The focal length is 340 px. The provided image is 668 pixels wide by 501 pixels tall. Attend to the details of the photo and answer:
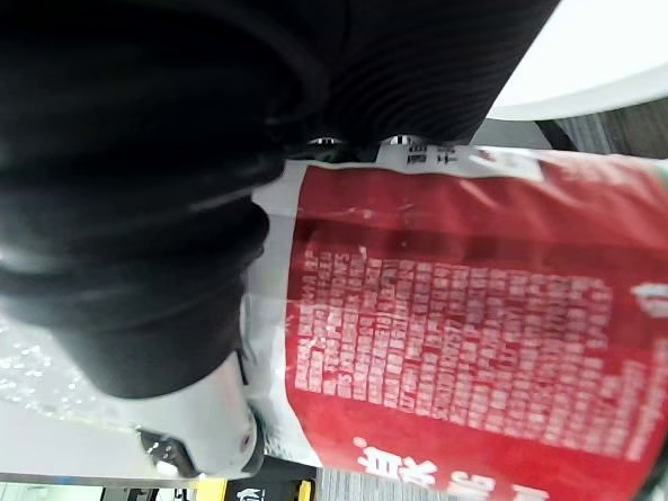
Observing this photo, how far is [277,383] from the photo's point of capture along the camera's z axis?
0.077m

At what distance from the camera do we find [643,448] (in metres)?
0.063

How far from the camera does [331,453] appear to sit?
0.082 meters

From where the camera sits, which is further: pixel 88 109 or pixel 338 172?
pixel 338 172

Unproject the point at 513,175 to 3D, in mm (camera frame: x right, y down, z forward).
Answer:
(38, -16, 74)

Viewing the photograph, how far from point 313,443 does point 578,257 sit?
0.072 metres

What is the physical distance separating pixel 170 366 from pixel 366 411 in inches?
1.68

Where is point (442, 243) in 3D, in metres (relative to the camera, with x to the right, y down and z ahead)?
(0.021, -0.001, 0.067)

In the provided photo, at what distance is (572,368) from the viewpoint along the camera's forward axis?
0.063 metres

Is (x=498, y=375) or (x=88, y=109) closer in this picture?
(x=88, y=109)

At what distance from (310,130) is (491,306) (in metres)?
0.050

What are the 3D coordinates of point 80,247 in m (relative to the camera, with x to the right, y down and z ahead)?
(-0.034, 0.000, 0.046)

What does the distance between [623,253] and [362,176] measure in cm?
5.2

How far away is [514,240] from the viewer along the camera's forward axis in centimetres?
6.6

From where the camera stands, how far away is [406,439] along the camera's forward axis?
0.075 meters

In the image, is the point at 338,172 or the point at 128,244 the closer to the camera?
the point at 128,244

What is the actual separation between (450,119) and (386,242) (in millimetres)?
29

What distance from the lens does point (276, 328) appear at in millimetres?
75

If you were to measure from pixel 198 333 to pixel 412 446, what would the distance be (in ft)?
0.178

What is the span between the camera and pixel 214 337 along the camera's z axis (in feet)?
0.204

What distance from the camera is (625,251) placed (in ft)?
0.207
